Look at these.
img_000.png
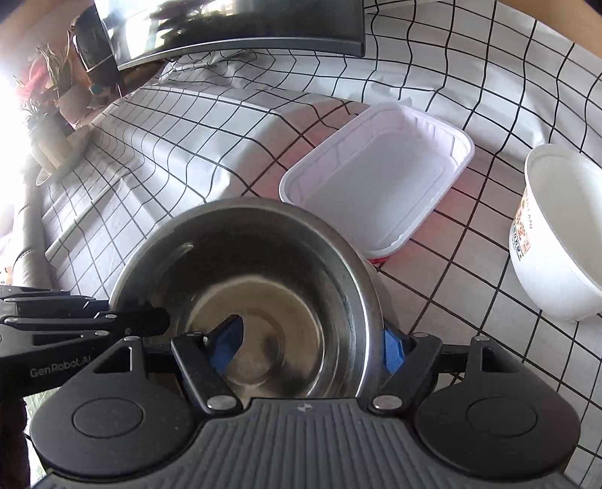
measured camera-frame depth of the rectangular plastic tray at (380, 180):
26 cm.
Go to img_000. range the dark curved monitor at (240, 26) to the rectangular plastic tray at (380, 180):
29 cm.
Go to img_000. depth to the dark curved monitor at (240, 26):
28 cm.
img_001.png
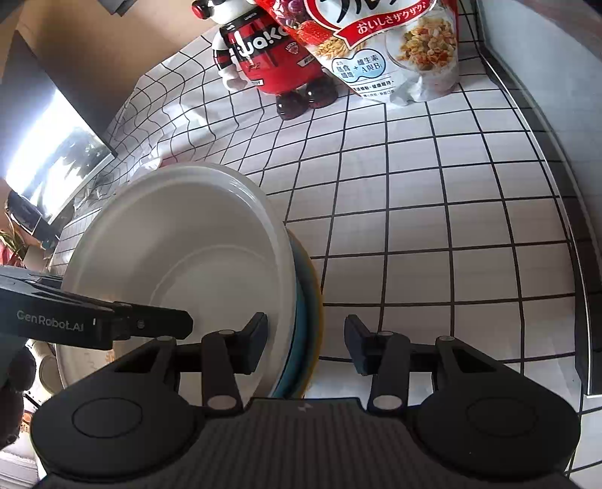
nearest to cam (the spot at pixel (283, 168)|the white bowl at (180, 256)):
The white bowl at (180, 256).
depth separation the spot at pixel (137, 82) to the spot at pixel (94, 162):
8 cm.
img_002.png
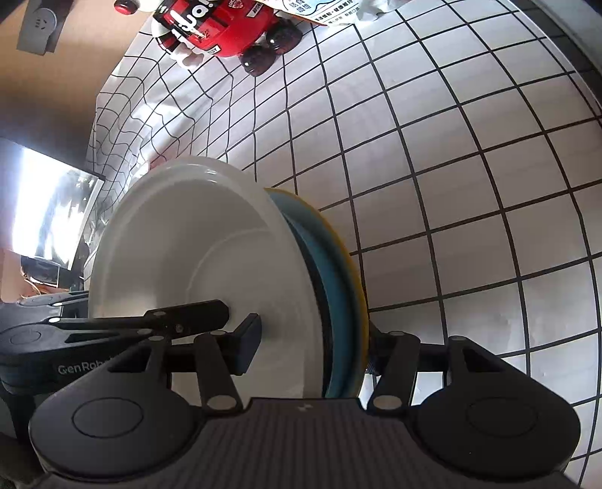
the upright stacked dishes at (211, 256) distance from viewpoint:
16 cm.
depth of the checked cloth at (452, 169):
15 cm.
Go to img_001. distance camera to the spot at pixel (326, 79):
32 cm.
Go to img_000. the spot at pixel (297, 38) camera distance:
26 cm.
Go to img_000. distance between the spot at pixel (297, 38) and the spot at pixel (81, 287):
40 cm.
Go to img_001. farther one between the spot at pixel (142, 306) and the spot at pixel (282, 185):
The spot at pixel (282, 185).
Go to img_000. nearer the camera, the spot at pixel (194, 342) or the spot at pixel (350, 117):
The spot at pixel (194, 342).
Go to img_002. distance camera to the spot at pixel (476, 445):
4 cm.
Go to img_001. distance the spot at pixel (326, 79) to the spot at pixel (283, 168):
14 cm.
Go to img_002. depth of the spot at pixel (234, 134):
31 cm.
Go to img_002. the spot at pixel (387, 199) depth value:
18 cm.
